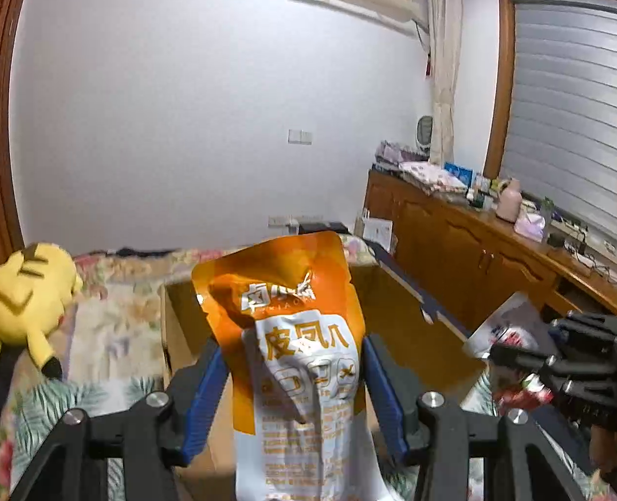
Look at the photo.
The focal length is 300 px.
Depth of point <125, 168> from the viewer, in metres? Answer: Roughly 1.521 metres.
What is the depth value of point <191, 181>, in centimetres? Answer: Roughly 174.8 centimetres.
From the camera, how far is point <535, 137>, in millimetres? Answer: Roughly 1361 millimetres.
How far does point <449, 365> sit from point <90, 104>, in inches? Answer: Roughly 77.3 inches.
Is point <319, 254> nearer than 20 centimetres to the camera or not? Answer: Yes.
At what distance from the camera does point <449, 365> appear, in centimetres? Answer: Roughly 31.2 centimetres.
